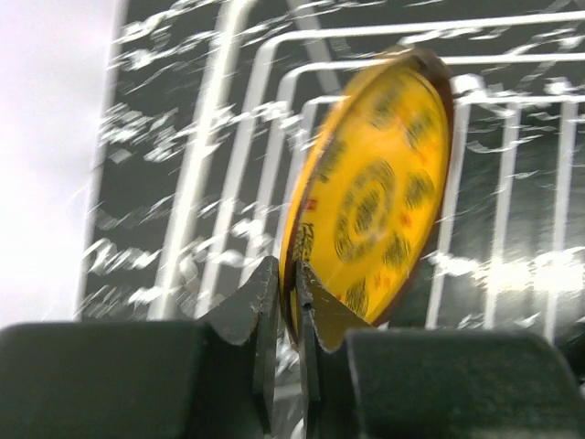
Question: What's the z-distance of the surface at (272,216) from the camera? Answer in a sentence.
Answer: It's about 29.3 centimetres away.

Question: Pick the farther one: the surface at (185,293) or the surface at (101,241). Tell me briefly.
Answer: Farther: the surface at (101,241)

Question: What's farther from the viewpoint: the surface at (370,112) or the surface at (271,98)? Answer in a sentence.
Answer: It would be the surface at (271,98).

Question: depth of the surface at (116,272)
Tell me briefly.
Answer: Estimated at 34.2 centimetres.

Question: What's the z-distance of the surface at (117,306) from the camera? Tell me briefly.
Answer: Approximately 33.4 centimetres.

